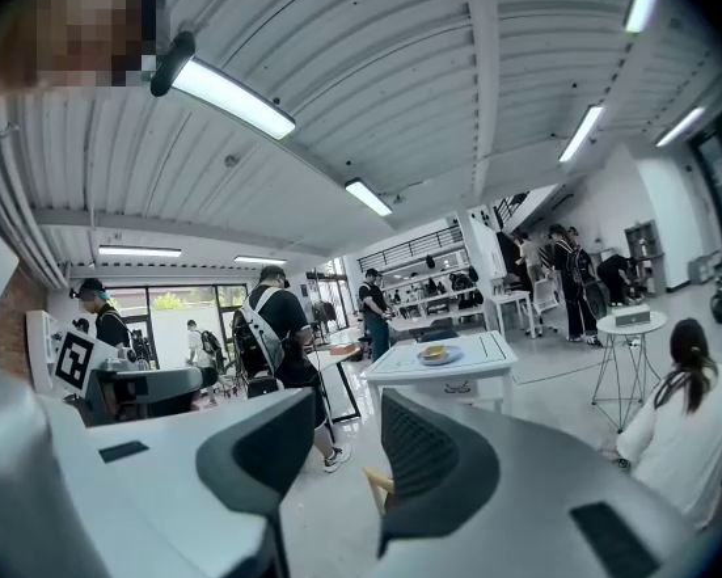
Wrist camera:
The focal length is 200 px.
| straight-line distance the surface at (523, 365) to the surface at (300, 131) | 3.54m |
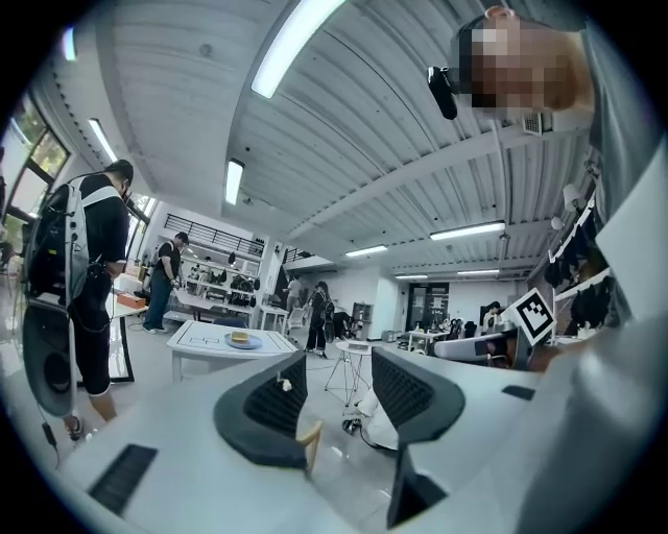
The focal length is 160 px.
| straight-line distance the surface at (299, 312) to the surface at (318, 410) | 2.43m |
